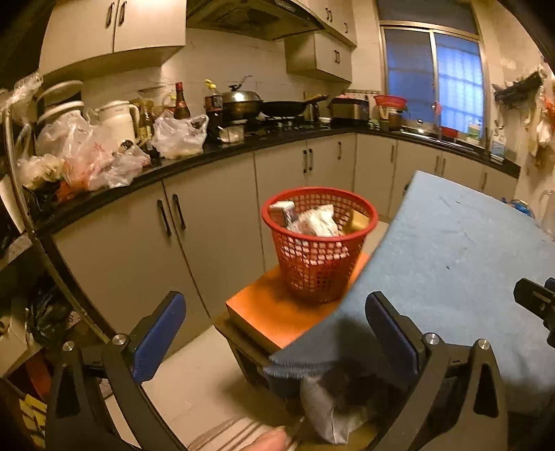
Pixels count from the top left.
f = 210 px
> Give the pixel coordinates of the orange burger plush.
I can't find the orange burger plush in this picture.
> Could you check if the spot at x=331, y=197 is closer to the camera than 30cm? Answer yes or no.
No
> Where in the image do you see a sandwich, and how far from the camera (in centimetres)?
I can't find the sandwich in this picture.
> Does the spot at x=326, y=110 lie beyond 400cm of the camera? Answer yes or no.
No
